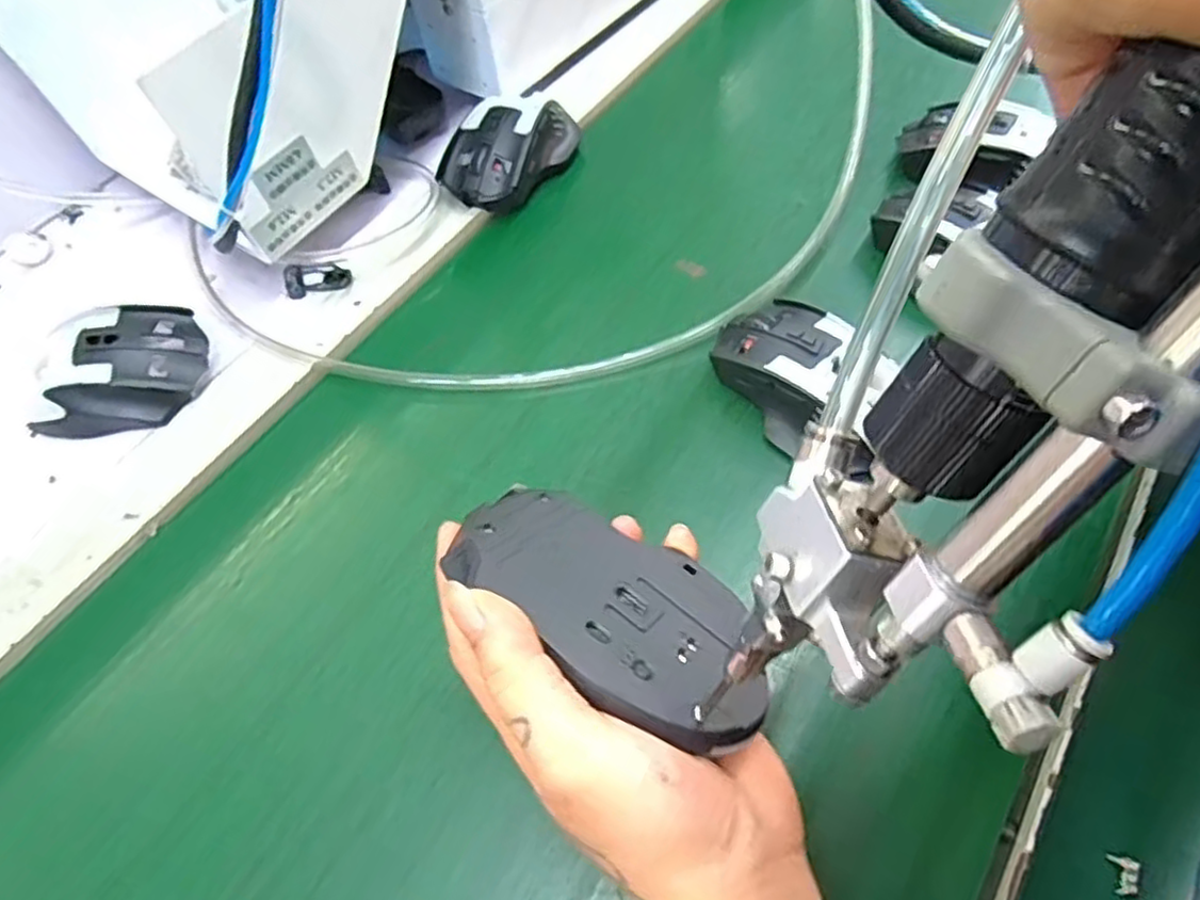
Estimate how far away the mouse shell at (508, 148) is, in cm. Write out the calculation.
Edges: (459, 200), (558, 102)
True size ≈ 9.5 cm
Apparent size = √((558 - 459)² + (200 - 102)²) = 139 px
Focal length ≈ 720 px
Distance from the camera = focal length × true size / apparent size = 720 × 9.5 / 139 = 49.2 cm
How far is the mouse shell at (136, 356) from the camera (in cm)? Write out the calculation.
Edges: (43, 391), (200, 391)
True size ≈ 9.0 cm
Apparent size = 200 - 43 = 157 px
Distance from the camera = focal length × true size / apparent size = 720 × 9.0 / 157 = 41.3 cm
